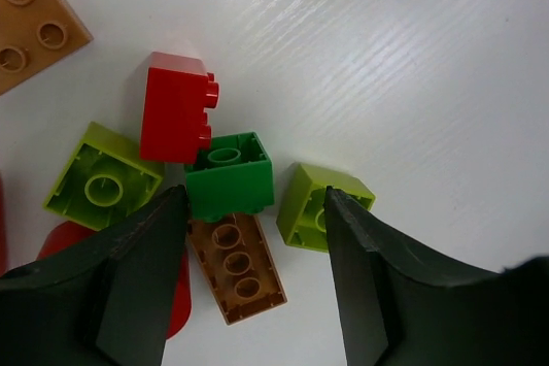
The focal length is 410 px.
The green brick at (105, 184) lies roughly 0.056 meters from the fingertips.
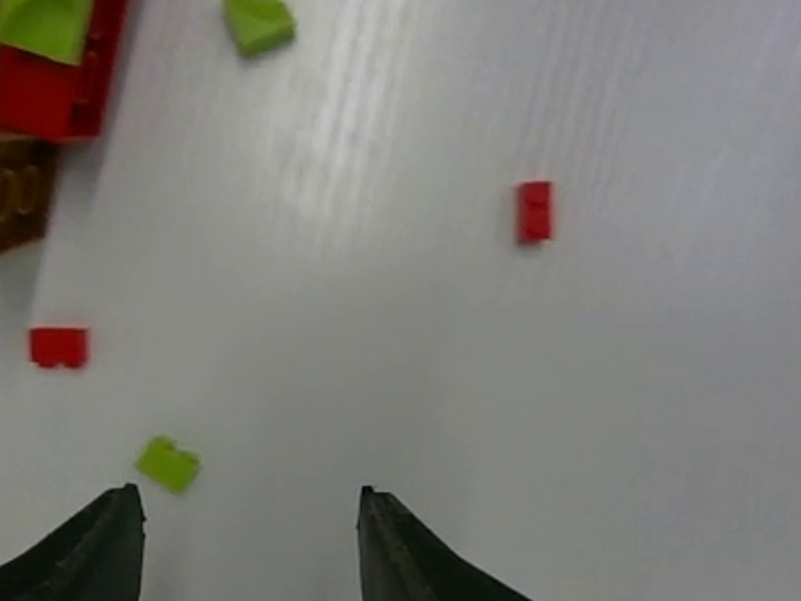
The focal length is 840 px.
The small green brick at (165, 463) lies roughly 0.099 meters from the fingertips.
